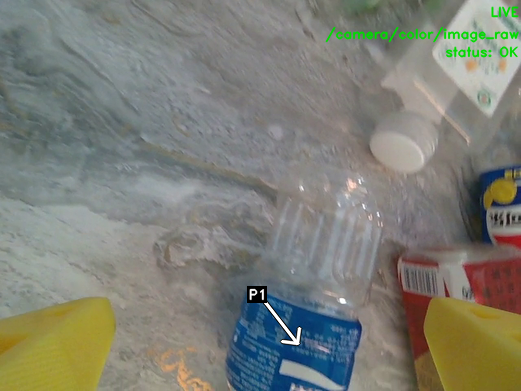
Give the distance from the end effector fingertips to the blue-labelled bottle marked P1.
About 0.058 meters from the blue-labelled bottle marked P1.

